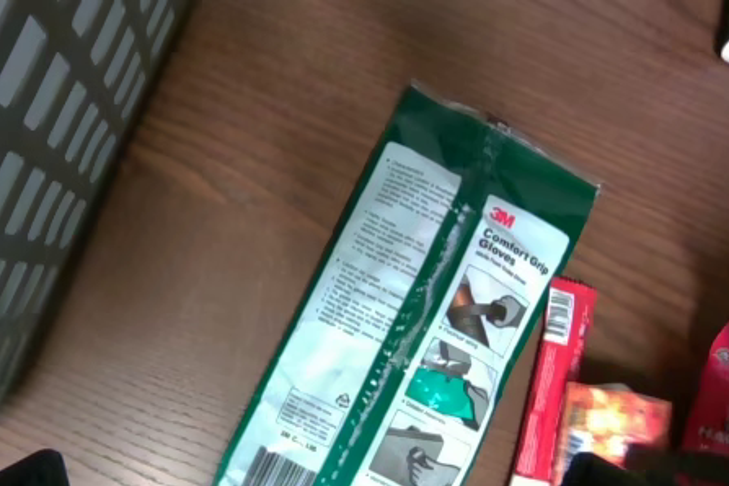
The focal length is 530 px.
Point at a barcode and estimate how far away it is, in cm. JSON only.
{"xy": [279, 480], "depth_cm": 30.2}
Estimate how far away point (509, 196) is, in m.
0.324
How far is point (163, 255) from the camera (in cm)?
31.7
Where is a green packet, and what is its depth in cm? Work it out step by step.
Location: (348, 459)
Edge pixels: (297, 309), (495, 406)
Apparent size = sqrt((495 - 297)^2 + (406 - 309)^2) = 220 px
True size: about 13.1 cm
Depth = focal length * true size / apparent size = 530 * 13.1 / 220 = 31.6 cm
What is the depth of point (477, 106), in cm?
33.5
